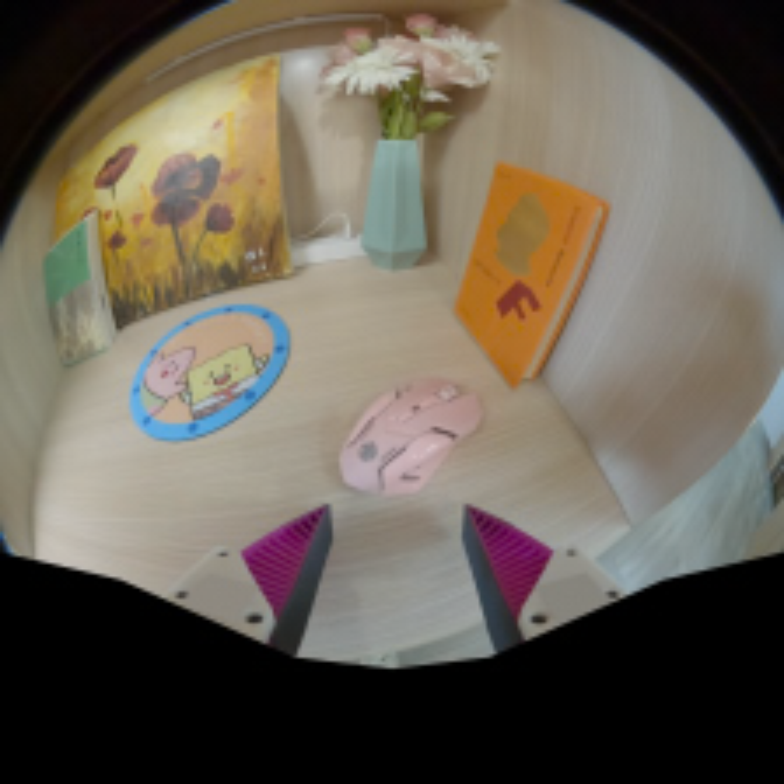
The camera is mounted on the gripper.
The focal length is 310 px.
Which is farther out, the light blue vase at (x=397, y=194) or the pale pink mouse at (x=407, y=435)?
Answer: light blue vase
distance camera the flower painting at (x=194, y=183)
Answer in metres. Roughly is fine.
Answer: 0.28
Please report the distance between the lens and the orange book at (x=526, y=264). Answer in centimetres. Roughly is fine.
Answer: 23
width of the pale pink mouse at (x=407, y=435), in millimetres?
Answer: 64
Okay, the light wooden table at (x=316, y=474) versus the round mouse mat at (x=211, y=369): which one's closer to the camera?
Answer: light wooden table
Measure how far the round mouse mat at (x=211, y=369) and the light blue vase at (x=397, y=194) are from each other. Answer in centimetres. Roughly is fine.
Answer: 31
